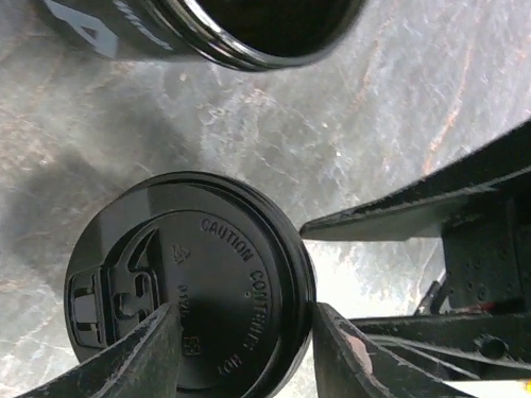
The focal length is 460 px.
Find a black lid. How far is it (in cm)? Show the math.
Location: (191, 243)
Endpoints: (91, 222), (297, 364)
Apparent span = sqrt((297 - 91)^2 + (364 - 222)^2) = 250 px
True span ≈ 8.7 cm
Distance = focal length * true span / apparent span = 460 * 8.7 / 250 = 16.0 cm
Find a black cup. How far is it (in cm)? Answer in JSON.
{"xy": [291, 22], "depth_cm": 13.9}
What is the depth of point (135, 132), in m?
0.208
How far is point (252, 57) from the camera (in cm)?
11.4
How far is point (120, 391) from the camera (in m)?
0.079
